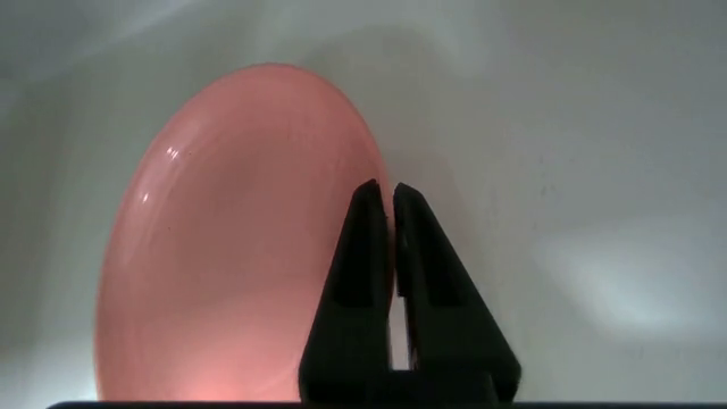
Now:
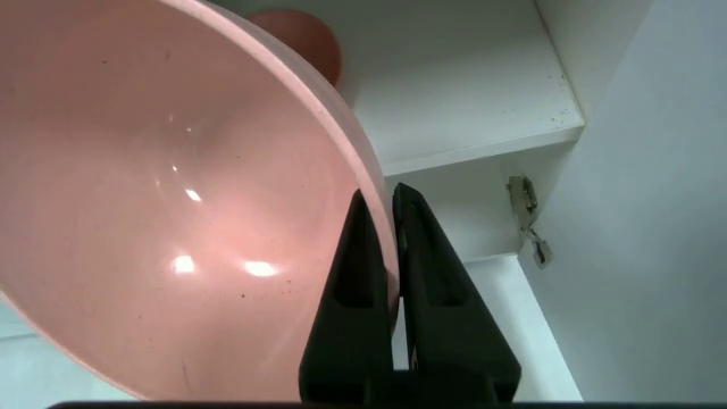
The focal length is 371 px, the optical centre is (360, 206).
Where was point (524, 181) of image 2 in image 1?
out of view
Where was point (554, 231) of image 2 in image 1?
out of view
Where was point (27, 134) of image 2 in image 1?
out of view
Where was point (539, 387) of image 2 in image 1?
out of view
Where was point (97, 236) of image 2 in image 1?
out of view
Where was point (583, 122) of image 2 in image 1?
out of view
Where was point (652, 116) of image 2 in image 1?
out of view
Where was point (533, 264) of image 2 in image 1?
out of view
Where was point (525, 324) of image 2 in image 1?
out of view
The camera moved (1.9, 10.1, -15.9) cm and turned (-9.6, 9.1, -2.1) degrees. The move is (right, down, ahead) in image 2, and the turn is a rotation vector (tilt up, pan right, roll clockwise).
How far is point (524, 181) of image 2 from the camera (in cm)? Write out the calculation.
Same point in image 1: out of view, so can't triangulate
Depth ≈ 37.8 cm
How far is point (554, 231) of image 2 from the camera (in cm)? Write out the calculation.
Same point in image 1: out of view, so can't triangulate
Depth ≈ 33.6 cm
